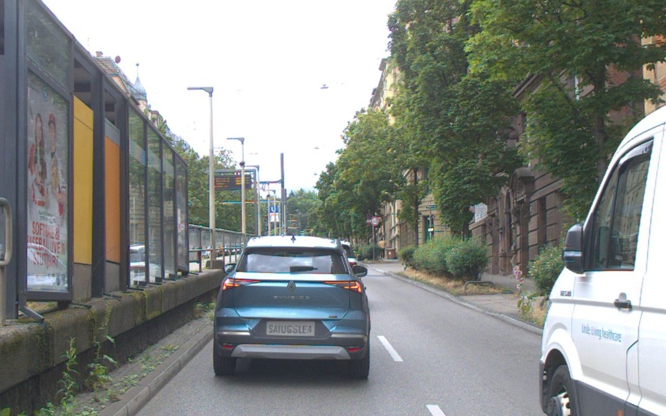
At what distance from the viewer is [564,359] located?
6.28 m

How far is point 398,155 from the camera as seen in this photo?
123 feet

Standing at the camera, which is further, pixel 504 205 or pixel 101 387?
pixel 504 205

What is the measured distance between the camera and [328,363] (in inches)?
334

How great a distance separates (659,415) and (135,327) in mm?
6175

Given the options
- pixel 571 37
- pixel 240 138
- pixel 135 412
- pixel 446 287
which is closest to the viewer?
pixel 135 412

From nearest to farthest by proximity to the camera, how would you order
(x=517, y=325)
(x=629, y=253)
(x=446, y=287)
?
(x=629, y=253) → (x=517, y=325) → (x=446, y=287)

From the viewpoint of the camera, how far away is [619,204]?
17.7ft

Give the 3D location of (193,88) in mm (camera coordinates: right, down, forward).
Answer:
(-3300, -2706, 19914)

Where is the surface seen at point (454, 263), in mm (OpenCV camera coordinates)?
(3564, 1575, 25090)

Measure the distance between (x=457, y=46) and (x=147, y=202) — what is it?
16.6m

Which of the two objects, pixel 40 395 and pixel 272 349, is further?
pixel 272 349

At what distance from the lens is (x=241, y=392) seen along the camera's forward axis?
845 cm

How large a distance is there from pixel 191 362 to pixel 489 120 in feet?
54.1

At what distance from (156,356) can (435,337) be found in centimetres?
572

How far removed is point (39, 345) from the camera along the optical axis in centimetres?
593

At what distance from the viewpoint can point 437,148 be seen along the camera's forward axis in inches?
1046

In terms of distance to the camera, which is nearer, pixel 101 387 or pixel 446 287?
pixel 101 387

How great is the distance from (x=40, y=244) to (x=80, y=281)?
1334mm

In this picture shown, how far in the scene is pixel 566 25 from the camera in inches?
511

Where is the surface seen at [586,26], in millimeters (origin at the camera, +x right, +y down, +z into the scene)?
(3709, -2524, 12766)

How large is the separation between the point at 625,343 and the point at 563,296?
1.31m

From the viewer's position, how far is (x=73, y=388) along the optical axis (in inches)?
277
